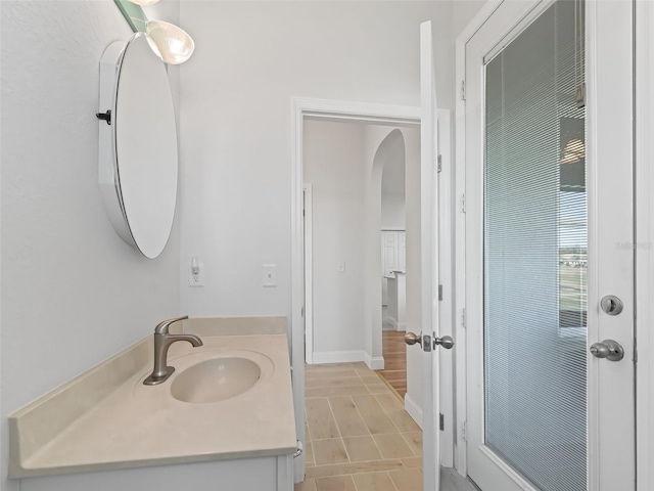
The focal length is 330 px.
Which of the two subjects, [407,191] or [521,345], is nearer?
[521,345]

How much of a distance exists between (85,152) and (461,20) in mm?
1974

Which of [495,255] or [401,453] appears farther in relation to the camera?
[401,453]

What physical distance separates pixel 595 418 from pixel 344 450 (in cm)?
142

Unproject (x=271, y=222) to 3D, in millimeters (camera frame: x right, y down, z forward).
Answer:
(-292, -120, 1738)

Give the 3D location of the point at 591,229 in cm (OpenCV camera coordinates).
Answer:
(84, -5, 106)

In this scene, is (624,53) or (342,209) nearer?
(624,53)

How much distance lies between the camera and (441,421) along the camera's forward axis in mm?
1838

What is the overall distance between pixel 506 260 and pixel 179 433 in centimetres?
142

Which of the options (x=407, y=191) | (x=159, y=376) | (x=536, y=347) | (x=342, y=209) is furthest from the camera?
(x=342, y=209)

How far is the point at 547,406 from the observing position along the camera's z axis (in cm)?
127

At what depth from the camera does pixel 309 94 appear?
1774mm

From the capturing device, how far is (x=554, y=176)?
124cm

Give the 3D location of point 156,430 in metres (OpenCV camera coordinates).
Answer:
(-0.38, 0.41, 0.74)

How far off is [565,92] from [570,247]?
55cm

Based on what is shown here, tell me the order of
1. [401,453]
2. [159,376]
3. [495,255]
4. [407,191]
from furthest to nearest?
1. [407,191]
2. [401,453]
3. [495,255]
4. [159,376]

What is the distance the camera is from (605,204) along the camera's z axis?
3.33 ft

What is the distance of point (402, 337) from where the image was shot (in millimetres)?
5020

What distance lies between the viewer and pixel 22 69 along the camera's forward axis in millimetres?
666

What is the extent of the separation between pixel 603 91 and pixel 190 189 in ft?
5.52

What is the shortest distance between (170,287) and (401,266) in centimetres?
611

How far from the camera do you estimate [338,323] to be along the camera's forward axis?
3723mm

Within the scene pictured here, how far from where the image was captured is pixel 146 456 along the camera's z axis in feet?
2.13
